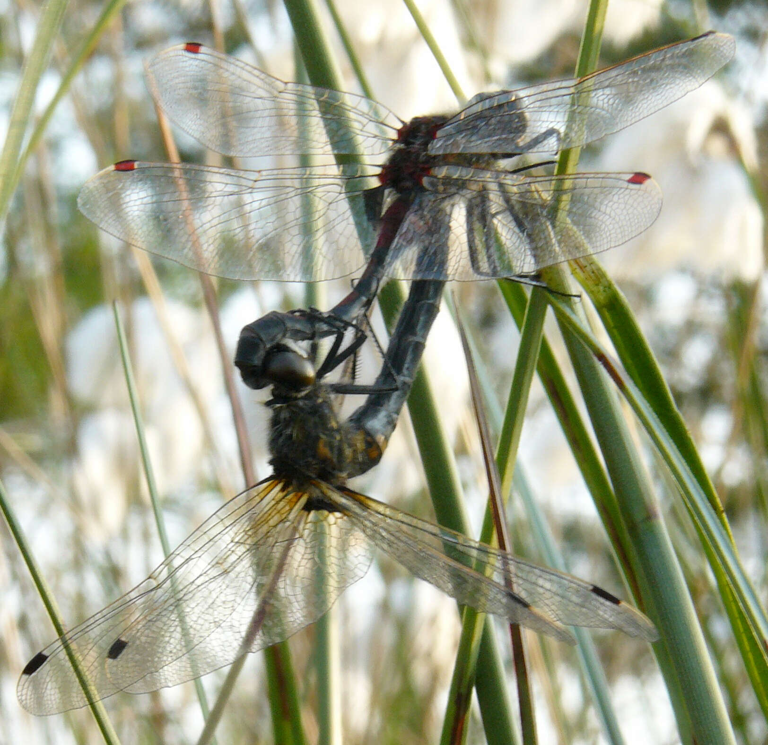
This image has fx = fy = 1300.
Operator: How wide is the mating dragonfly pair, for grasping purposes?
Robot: 6.1 cm
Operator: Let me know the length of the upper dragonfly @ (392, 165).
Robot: 6.2 cm
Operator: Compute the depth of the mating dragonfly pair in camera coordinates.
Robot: 12.5 cm
